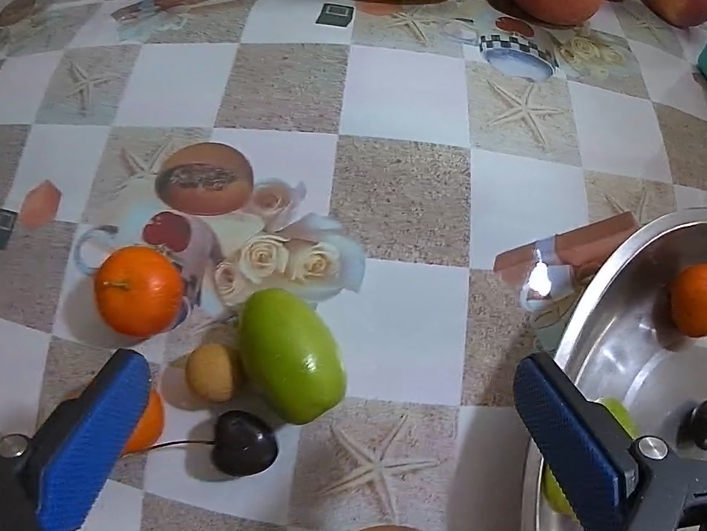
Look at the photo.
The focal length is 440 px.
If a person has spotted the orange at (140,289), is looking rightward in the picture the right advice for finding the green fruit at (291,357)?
yes

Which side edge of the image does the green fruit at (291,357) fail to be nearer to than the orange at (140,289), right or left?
left

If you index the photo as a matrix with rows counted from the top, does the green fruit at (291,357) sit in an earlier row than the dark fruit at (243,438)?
yes

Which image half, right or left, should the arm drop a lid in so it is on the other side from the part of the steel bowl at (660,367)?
left

